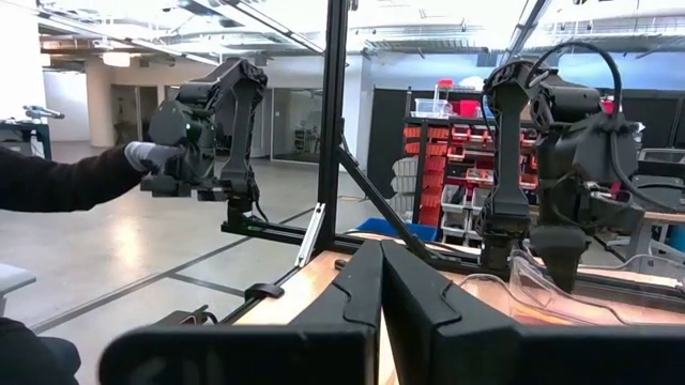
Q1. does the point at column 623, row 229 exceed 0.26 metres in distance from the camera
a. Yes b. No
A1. a.

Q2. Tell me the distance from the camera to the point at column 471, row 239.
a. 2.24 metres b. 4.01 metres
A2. a.

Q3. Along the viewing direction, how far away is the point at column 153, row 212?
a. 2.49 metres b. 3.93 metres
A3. b.

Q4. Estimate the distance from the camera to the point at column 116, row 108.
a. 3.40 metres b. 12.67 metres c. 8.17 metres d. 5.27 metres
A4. d.

